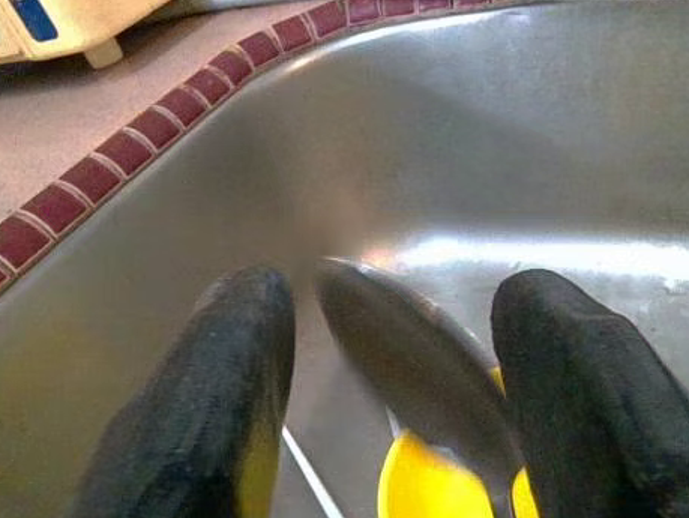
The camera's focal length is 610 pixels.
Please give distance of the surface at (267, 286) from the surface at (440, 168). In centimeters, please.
A straight line from the surface at (267, 286) to the surface at (440, 168) would be 23.3 centimetres long.
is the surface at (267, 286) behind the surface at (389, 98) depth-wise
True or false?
False
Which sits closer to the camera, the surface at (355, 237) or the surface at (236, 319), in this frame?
Of the two, the surface at (355, 237) and the surface at (236, 319), the one nearest the camera is the surface at (236, 319).
